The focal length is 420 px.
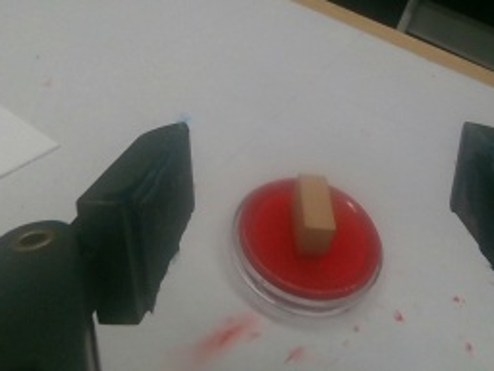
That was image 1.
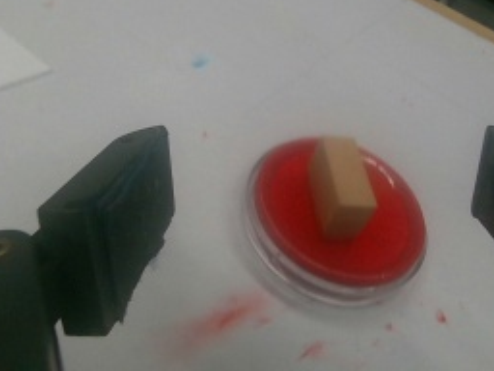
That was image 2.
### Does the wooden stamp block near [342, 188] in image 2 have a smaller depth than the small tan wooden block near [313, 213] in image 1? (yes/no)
yes

